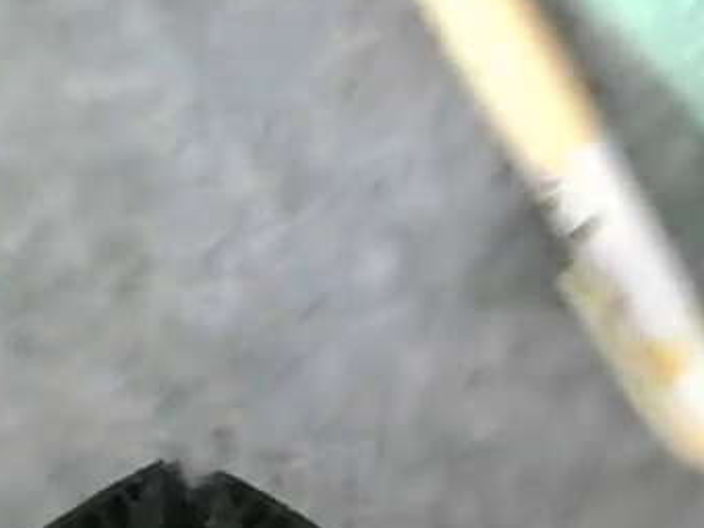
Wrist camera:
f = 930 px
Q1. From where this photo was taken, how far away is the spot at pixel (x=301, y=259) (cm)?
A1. It's roughly 16.5 centimetres from the lens.

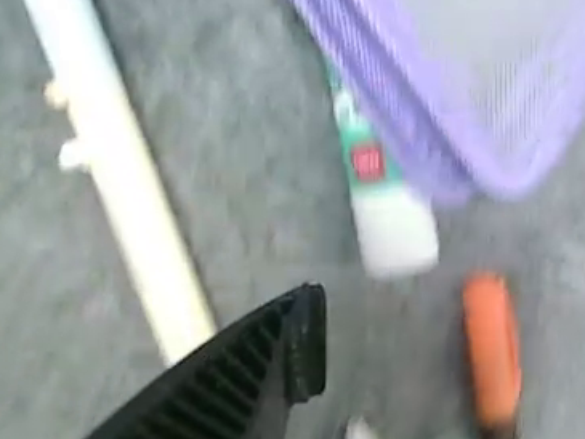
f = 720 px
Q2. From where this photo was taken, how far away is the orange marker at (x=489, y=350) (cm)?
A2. It's roughly 21.2 centimetres from the lens.

